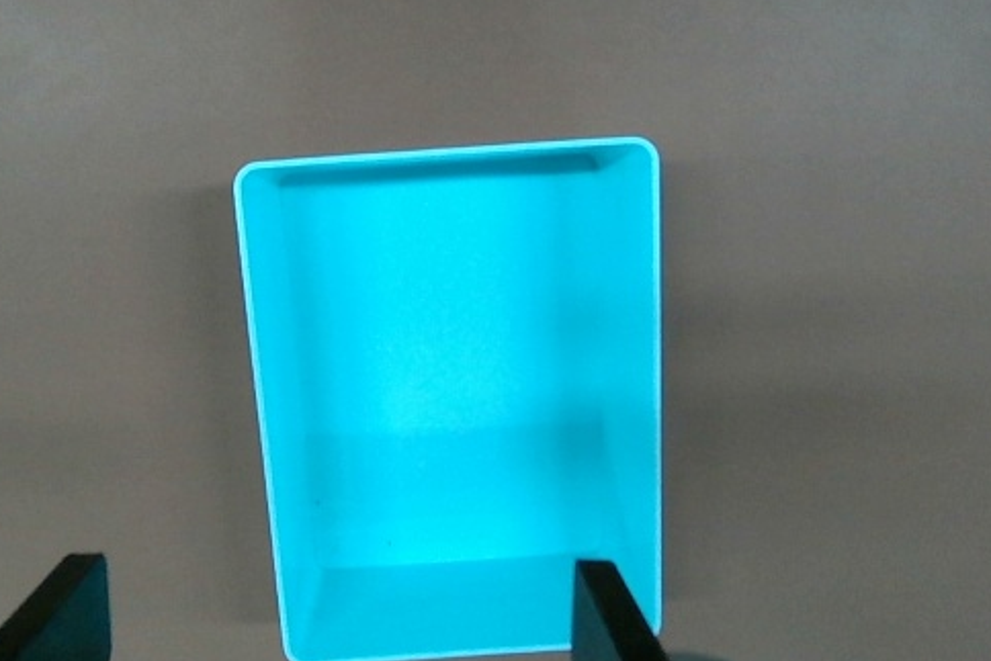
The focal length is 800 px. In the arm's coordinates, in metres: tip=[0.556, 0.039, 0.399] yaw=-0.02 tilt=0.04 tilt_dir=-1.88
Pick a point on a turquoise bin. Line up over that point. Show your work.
Turquoise bin: pixel (451, 303)
Spot straight below the gripper: (386, 286)
Gap right in the image ≈ 0.044 m
Gap up in the image ≈ -0.012 m
Image right, in the arm's axes = (cos(yaw), sin(yaw)) = (cos(-0.02), sin(-0.02)) = (1.000, -0.020)
Image up, in the arm's axes = (-sin(yaw), cos(yaw)) = (0.020, 1.000)
Move = gap right × image right + gap up × image up = 0.044 × (1.000, -0.020) + (-0.012) × (0.020, 1.000) = (0.044, -0.013) m
New position = tip + move = (0.556, 0.039) + (0.044, -0.013) = (0.600, 0.026) m
Distance to move = √(0.044² + (-0.013)²) = 0.046 m
Lined up before the move (within 0.02 m)? 0.046 ≥ 0.02, so no
